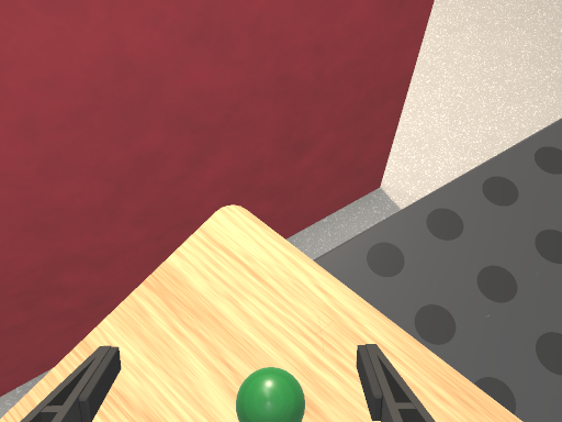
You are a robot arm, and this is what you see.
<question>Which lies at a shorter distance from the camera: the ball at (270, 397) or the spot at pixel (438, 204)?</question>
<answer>ball at (270, 397)</answer>
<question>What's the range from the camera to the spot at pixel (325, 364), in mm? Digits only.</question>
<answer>286</answer>
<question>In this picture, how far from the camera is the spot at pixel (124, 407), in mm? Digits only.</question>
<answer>279</answer>
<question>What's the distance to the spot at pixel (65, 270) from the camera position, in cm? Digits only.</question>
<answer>75.5</answer>
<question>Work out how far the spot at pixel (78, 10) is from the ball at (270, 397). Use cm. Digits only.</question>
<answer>40.3</answer>
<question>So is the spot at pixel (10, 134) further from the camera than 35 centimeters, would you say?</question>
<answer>Yep.</answer>
